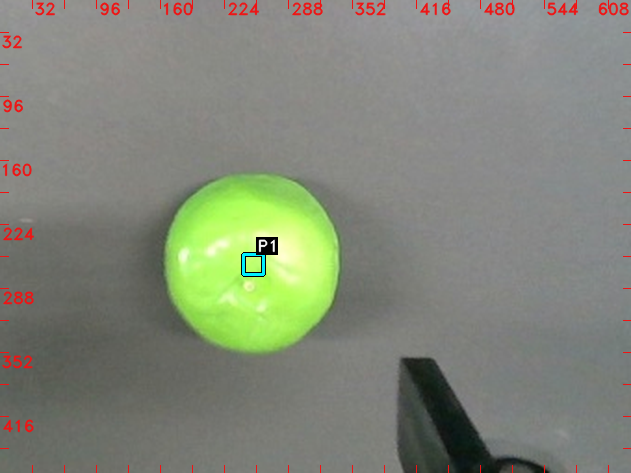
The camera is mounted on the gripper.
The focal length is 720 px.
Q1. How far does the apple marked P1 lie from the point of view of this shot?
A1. Roughly 28.7 cm from the viewpoint.

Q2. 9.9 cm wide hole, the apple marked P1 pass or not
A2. yes

